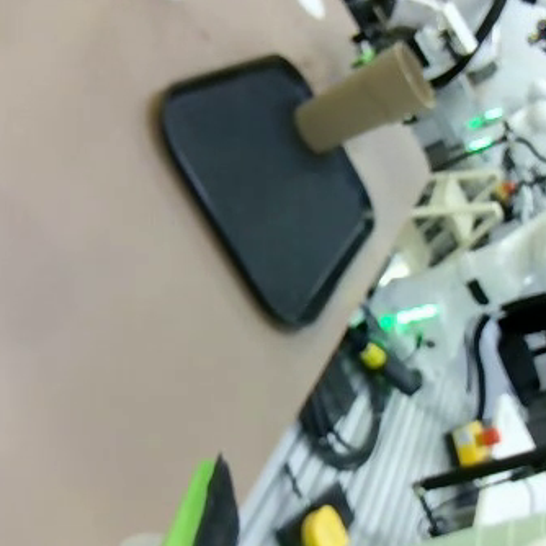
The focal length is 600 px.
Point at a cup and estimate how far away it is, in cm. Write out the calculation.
Position in the image: (389, 89)
Edge pixels: (299, 133), (421, 72)
Apparent size = sqrt((421 - 299)^2 + (133 - 72)^2) = 136 px
Physical size ≈ 16.7 cm
Distance from the camera = focal length * physical size / apparent size = 600 * 16.7 / 136 = 73.7 cm
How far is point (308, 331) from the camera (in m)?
0.594
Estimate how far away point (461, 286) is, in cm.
106.4
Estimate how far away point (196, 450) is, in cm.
40.9
